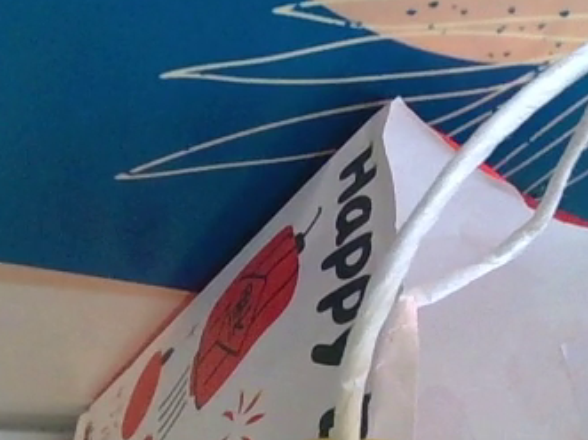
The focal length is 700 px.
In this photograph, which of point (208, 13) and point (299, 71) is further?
point (299, 71)

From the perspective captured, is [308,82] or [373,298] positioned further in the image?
[308,82]

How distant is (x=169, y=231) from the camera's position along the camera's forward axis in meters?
0.254

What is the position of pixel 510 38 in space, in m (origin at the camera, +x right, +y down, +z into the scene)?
(0.063, -0.053, 0.199)

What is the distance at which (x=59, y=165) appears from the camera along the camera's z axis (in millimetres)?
218

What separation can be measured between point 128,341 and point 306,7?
0.190 m

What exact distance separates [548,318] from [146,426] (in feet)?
0.472

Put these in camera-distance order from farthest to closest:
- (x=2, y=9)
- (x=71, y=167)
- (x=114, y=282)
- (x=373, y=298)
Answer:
(x=114, y=282)
(x=71, y=167)
(x=2, y=9)
(x=373, y=298)

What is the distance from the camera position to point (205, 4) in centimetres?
17.6

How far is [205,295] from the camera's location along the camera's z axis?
0.259m

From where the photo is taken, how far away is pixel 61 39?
17.9 centimetres

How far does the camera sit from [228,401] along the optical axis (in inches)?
7.61

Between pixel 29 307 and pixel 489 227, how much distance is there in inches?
7.16

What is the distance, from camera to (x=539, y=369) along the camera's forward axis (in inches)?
7.98

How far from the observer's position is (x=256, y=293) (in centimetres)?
21.1

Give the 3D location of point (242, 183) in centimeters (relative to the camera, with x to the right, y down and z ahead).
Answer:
(-1.7, -1.2, 23.7)

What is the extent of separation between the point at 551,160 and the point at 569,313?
63mm

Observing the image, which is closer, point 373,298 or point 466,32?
point 373,298

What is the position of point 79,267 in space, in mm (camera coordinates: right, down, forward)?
(-79, 17, 264)

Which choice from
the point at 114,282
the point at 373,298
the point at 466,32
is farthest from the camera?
the point at 114,282

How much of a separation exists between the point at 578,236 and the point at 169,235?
0.467 feet

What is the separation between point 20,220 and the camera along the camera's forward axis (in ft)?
0.778

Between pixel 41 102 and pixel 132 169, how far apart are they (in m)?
0.037
